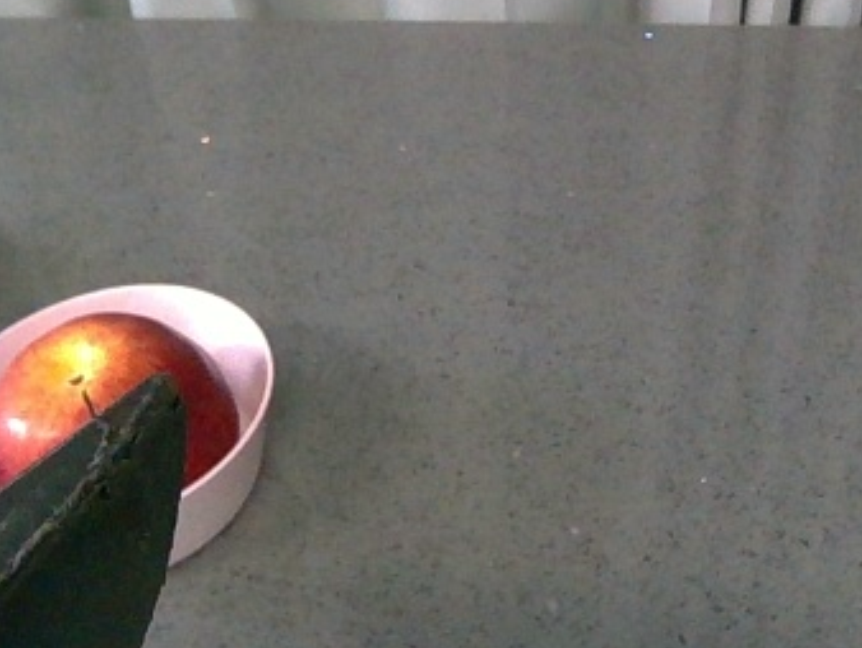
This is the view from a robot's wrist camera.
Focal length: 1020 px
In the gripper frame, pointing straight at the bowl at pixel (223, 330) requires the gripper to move down.
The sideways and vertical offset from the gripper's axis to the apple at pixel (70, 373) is 6.0 inches left and 5.8 inches down.
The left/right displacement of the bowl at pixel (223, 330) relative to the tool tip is 5.1 inches left.
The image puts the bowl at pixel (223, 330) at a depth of 16.3 inches.
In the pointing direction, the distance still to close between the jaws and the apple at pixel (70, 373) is 6.7 inches.
